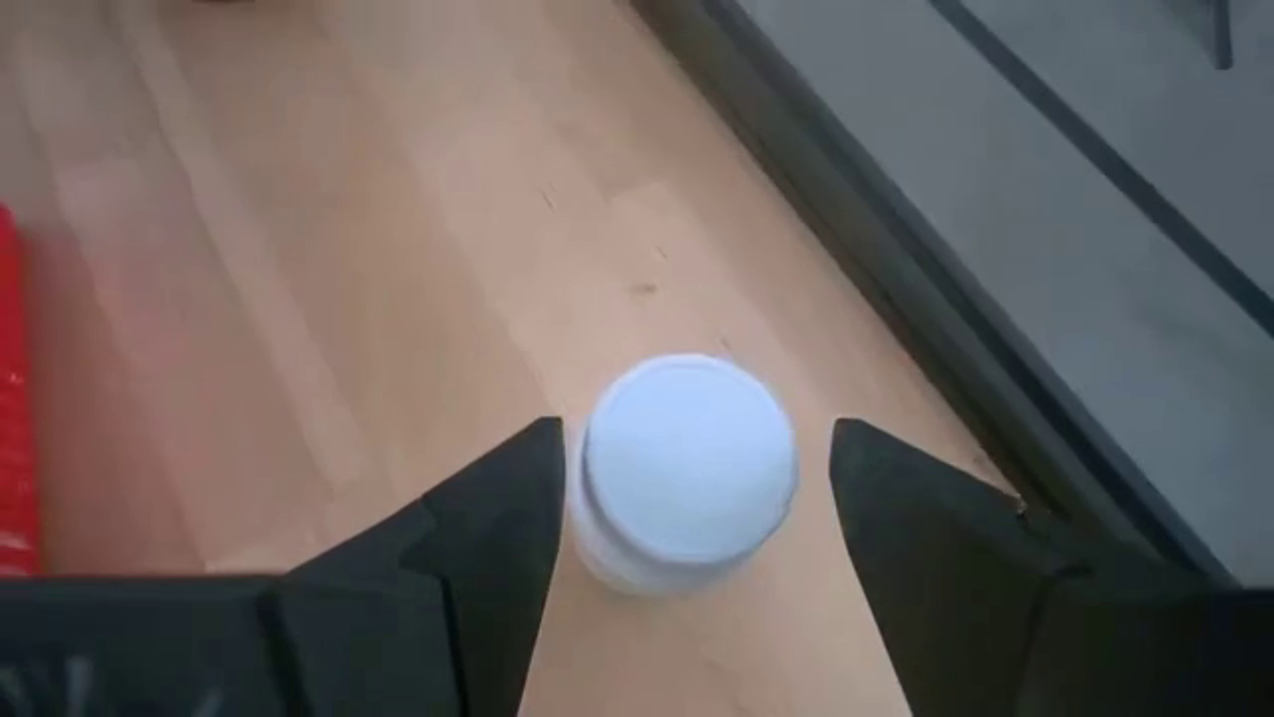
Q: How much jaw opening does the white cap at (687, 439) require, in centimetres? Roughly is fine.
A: 3 centimetres
